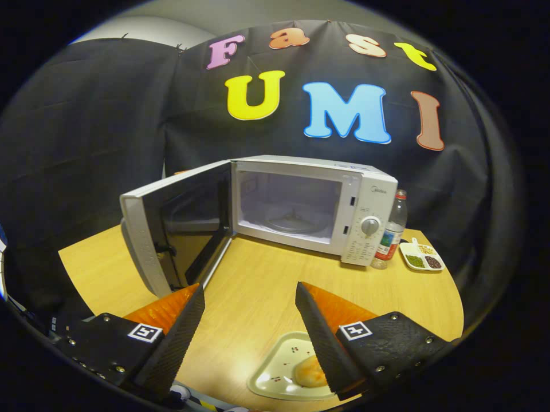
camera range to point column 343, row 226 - 41 cm
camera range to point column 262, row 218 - 56 cm
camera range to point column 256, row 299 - 31 cm
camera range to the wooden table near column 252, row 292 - 33 cm
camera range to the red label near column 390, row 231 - 37 cm
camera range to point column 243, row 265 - 41 cm
